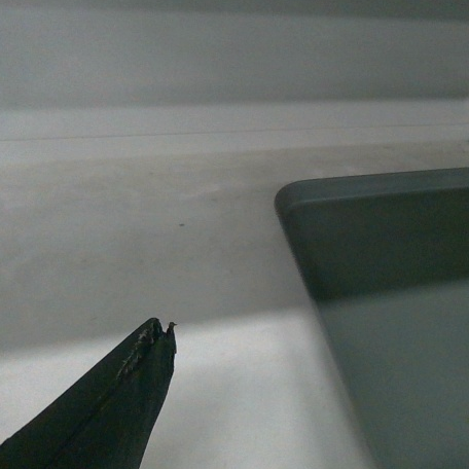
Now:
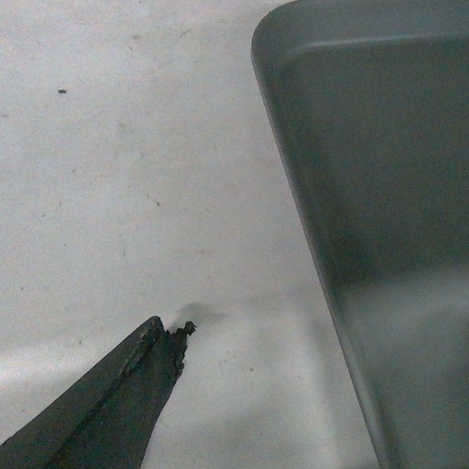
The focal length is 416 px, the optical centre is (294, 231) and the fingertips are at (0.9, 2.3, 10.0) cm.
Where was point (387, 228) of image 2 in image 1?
[340, 278]
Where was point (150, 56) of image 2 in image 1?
[222, 208]
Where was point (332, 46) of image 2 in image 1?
[313, 201]
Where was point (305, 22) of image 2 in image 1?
[299, 191]
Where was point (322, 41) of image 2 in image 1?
[307, 199]
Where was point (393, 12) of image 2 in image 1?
[346, 185]
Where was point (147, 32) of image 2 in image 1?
[219, 197]
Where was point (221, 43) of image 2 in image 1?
[257, 201]
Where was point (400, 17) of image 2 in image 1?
[350, 187]
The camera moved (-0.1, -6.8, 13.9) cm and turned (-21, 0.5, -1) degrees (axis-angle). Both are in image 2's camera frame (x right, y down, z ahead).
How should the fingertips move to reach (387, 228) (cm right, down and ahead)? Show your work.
In image 1: (340, 278)
Lens distortion: small
Corrected for the turn = (340, 278) rotated by (21, -0.5, 1) degrees = (338, 124)
Disparity in y = 124 − 228 = -104 px
Pixels from centre = 124 − 231 = -107 px
Depth = (focal length × move down − pixels from centre × move ahead) ÷ disparity = (416 × (-6.8) − (-107) × 13.9) ÷ (-104) = (-2828.8 − (-1487.3)) ÷ (-104) = -1341.5 ÷ (-104) = 12.9 cm
Right of the camera = (x − centre x) × depth ÷ focal length = (387 − 294) × 12.9 ÷ 416 = 2.9 cm
Down from the camera = (y − centre y) × depth ÷ focal length = (228 − 231) × 12.9 ÷ 416 = -0.1 cm
Offset = (right, down, depth) − fingertips = (2.9, -0.1, 12.9) − (0.9, 2.3, 10.0) = (2.0, -2.4, 2.9) cm
Between the fingers? no
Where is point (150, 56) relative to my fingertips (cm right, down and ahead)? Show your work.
In image 1: (222, 208)
Lens distortion: small
Corrected for the turn = (222, 208) rotated by (21, -0.5, 1) degrees = (213, 43)
Disparity in x = 213 − 150 = 63 px
Pixels from centre = 213 − 294 = -81 px
Depth = (focal length × move right − pixels from centre × move ahead) ÷ disparity = (416 × (-0.1) − (-81) × 13.9) ÷ 63 = (-41.6 − (-1125.9)) ÷ 63 = 1084.3 ÷ 63 = 17.2 cm
Right of the camera = (x − centre x) × depth ÷ focal length = (150 − 294) × 17.2 ÷ 416 = -6.0 cm
Down from the camera = (y − centre y) × depth ÷ focal length = (56 − 231) × 17.2 ÷ 416 = -7.2 cm
Offset = (right, down, depth) − fingertips = (-6.0, -7.2, 17.2) − (0.9, 2.3, 10.0) = (-6.9, -9.5, 7.2) cm
Between the fingers? no
